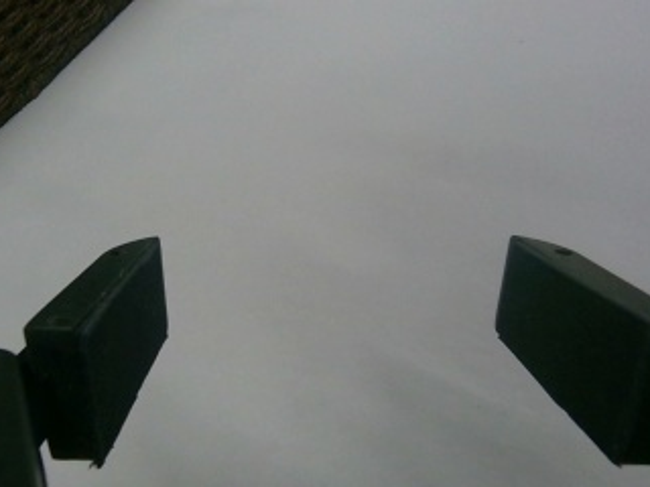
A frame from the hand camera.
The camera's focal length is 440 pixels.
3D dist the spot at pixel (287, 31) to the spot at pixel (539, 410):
10 inches
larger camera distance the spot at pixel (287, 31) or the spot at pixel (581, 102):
the spot at pixel (287, 31)
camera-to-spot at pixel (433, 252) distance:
7 inches
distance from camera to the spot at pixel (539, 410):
6 inches
